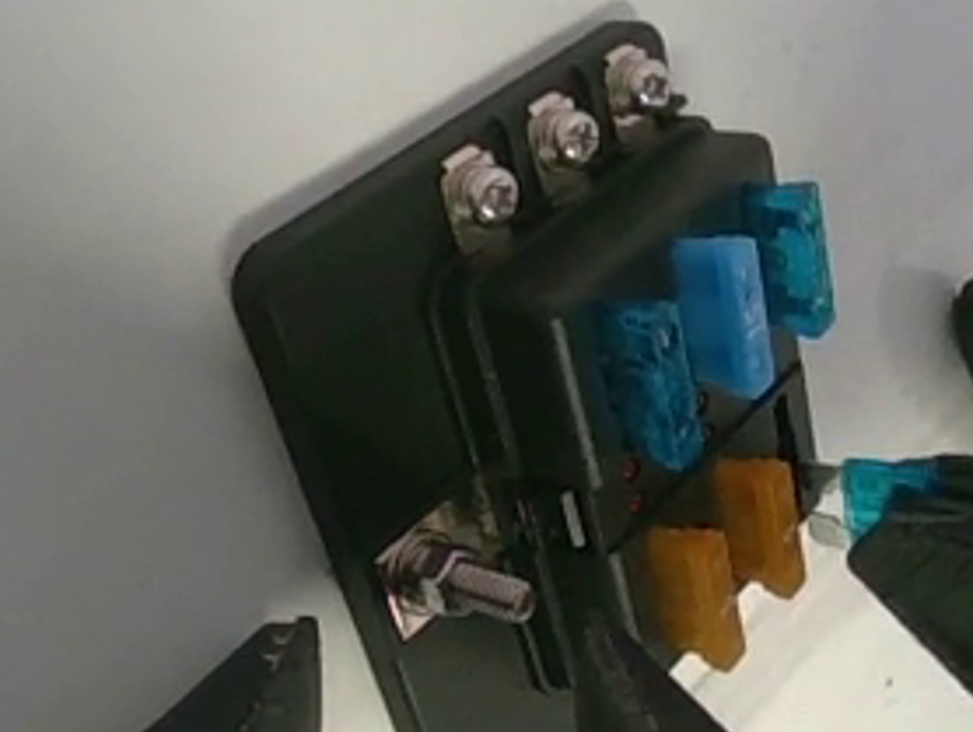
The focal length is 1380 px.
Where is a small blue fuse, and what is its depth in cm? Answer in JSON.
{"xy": [782, 218], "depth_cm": 16.2}
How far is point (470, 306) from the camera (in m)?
0.149
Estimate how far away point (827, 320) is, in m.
0.168
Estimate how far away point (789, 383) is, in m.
0.180
